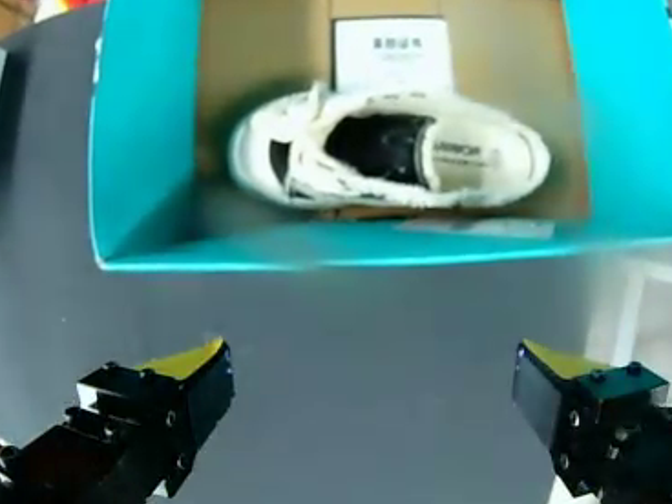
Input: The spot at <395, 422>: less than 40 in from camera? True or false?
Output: True
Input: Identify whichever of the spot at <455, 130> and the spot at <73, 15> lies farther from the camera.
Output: The spot at <73, 15>
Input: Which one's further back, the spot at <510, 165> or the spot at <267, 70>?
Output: The spot at <267, 70>
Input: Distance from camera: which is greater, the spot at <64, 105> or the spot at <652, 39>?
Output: The spot at <64, 105>
